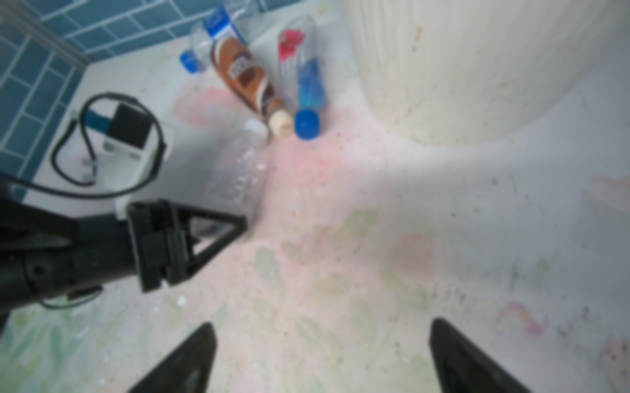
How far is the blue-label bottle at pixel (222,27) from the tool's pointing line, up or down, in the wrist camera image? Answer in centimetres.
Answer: up by 16.7
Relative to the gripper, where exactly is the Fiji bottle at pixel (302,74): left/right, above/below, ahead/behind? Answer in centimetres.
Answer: left by 1.8, up by 9.9 and forward by 23.9
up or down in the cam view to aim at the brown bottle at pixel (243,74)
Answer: up
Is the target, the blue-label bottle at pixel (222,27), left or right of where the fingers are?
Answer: left
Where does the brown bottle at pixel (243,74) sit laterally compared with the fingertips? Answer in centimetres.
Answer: left by 9.8
